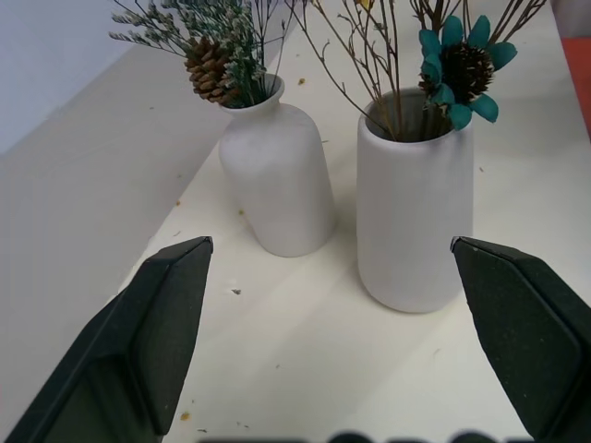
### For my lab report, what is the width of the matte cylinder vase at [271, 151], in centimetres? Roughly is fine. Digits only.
7

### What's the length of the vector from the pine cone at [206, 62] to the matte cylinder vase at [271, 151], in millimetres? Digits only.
64

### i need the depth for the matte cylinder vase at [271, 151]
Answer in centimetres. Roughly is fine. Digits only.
23

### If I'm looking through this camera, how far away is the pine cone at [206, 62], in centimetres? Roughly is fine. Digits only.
20

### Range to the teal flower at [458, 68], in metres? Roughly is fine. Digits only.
0.15

